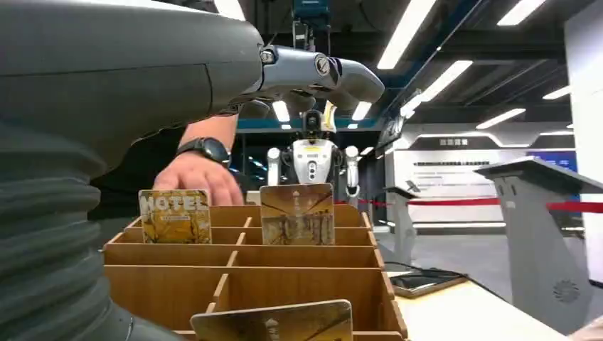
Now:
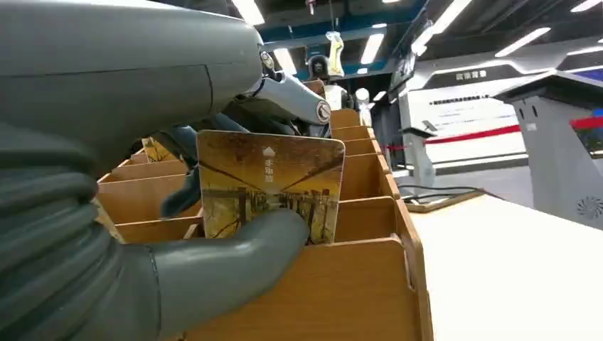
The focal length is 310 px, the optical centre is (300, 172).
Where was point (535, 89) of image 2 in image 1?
[514, 171]
